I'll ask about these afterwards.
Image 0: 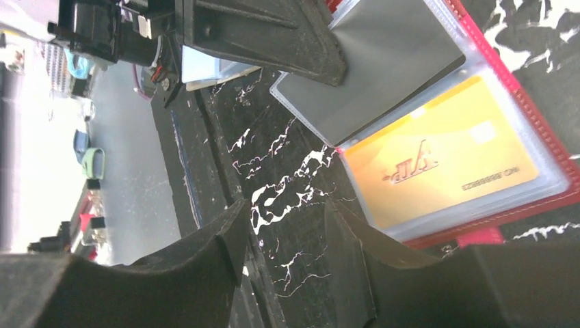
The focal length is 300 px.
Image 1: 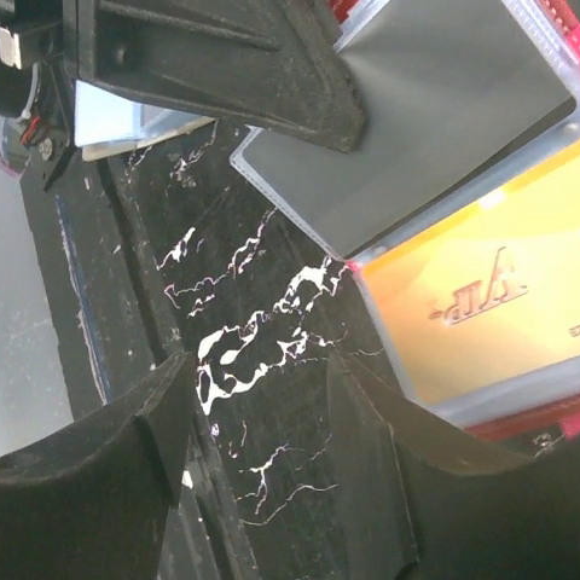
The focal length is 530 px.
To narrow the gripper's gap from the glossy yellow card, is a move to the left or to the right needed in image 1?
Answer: right
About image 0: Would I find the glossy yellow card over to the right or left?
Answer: right
